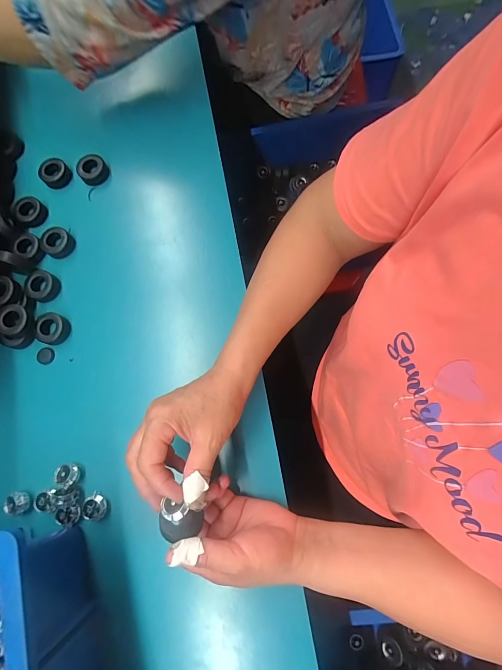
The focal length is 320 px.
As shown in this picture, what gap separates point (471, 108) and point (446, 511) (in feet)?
0.834

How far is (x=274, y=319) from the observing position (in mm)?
331

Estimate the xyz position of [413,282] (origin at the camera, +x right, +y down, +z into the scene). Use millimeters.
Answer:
(119, -37, 239)

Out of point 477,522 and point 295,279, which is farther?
point 295,279

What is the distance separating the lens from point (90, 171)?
19.77 inches

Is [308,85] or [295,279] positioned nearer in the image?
[295,279]

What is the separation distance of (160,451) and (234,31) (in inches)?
30.89

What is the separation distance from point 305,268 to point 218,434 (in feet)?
0.605

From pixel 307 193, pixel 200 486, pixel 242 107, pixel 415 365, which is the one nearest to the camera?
pixel 415 365

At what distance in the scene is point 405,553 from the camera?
269 mm

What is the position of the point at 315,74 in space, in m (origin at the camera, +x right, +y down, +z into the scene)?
(0.139, -0.547, 0.742)

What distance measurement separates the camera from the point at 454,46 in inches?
80.65

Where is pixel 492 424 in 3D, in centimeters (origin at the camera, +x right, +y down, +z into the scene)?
(14.5, 5.5, 18.6)

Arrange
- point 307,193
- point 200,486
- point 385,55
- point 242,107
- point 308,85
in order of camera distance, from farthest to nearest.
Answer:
point 385,55, point 242,107, point 308,85, point 307,193, point 200,486

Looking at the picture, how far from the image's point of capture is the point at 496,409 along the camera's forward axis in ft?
0.604

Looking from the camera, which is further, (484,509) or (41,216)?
(41,216)

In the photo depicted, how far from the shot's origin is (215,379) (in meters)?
0.290

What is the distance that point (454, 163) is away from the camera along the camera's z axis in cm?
20.1

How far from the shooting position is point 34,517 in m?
0.360

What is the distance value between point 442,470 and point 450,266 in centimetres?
14.0

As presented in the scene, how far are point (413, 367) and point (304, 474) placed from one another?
371mm

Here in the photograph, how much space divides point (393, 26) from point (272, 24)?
81.0 centimetres

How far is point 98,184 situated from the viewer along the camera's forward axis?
1.643 feet
